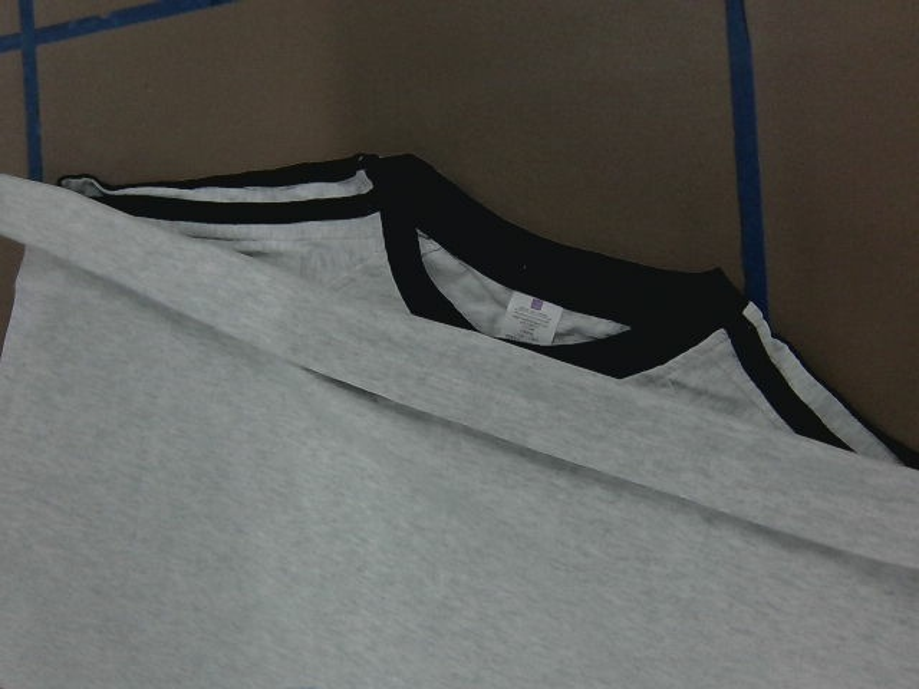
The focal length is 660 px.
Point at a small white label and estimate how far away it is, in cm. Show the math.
Pixel: (532, 319)
Endpoints: (506, 313), (554, 329)
Apparent span = √((554 - 506)² + (329 - 313)²) = 51 px
True span ≈ 2.4 cm
Depth = focal length × true span / apparent span = 660 × 2.4 / 51 = 31.1 cm
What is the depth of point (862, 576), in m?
0.285
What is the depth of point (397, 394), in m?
0.330
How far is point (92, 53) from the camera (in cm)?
37.6
